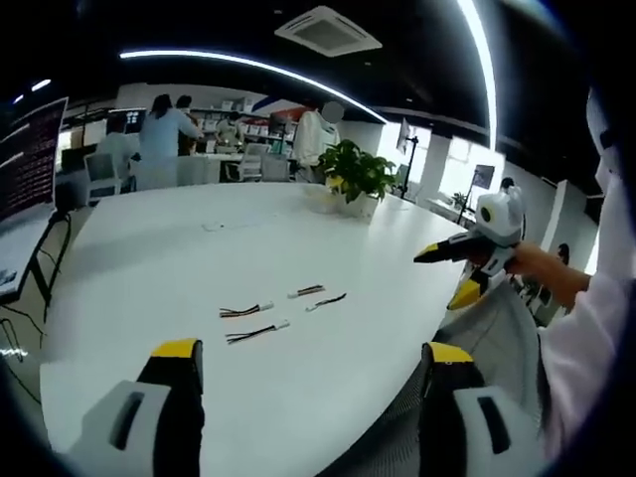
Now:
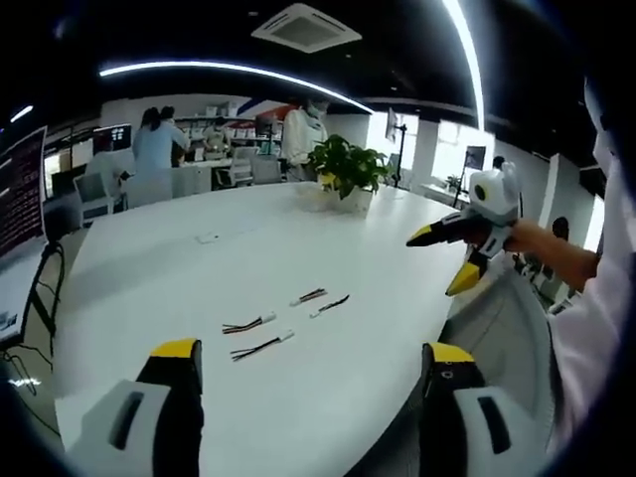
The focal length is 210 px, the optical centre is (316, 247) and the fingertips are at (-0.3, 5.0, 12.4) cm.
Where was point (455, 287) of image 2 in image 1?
[456, 302]
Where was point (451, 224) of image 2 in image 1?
[457, 243]
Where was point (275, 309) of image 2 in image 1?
[273, 299]
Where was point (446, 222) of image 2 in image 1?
[453, 241]
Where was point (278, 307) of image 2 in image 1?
[277, 297]
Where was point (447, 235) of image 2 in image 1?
[453, 253]
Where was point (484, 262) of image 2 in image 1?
[485, 281]
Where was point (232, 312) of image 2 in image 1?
[230, 298]
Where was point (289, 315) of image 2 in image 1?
[286, 306]
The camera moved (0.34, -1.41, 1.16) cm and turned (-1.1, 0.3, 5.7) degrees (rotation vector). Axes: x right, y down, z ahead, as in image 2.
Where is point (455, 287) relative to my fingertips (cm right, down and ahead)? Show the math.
Same point in image 1: (456, 302)
Lens distortion: too large to triangulate
Depth by eye ~ 20.5 cm
Right of the camera ~ 16.4 cm
Down from the camera ~ 4.8 cm
From the fingertips = (right, down, depth) - fingertips = (16.4, 4.8, 20.5) - (-0.3, 5.0, 12.4) = (16.7, -0.2, 8.1) cm
Between the fingers? no
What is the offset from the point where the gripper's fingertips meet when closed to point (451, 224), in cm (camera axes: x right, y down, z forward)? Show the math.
Same point in image 1: (457, 243)
Lens distortion: too large to triangulate
Depth by eye ~ 25.6 cm
Right of the camera ~ 19.5 cm
Down from the camera ~ -3.3 cm
From the fingertips = (right, down, depth) - fingertips = (19.5, -3.3, 25.6) - (-0.3, 5.0, 12.4) = (19.8, -8.3, 13.2) cm
Between the fingers? no
